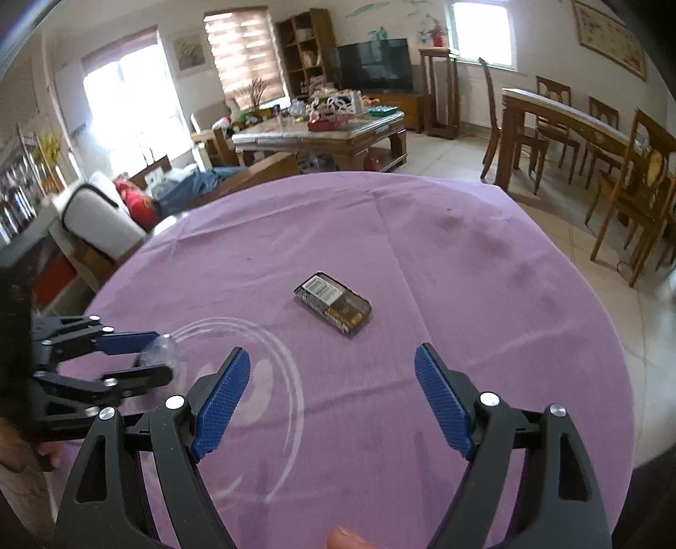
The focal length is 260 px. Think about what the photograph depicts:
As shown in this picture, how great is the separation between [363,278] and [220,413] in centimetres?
14.3

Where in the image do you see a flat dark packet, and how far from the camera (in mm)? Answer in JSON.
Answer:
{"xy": [334, 311], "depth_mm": 174}

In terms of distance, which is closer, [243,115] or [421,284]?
[421,284]

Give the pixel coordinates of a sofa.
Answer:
(106, 220)

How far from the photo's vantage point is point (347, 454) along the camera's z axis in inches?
4.49

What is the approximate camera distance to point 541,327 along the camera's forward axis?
0.134 m

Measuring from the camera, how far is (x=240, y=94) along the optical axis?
8.901 ft

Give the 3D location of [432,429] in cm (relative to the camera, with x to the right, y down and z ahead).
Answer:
(5.2, 7.7, 11.4)

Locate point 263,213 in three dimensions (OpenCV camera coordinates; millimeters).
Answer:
(-82, -83, 295)

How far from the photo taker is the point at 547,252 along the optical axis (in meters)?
0.169

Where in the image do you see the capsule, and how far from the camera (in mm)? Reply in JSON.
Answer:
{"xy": [157, 351], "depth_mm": 166}

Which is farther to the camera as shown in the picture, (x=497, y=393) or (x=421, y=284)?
(x=421, y=284)

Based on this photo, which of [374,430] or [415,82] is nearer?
[374,430]

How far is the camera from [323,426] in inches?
4.99

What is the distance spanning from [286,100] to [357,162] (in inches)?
113.44

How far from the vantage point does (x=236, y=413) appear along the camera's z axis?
0.138 m

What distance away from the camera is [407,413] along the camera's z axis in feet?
0.407

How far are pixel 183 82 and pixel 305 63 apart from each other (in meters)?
1.747

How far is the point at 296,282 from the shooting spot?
0.682ft

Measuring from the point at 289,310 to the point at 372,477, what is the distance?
0.127 m

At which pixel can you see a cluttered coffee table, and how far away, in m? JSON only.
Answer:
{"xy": [321, 131], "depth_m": 1.502}
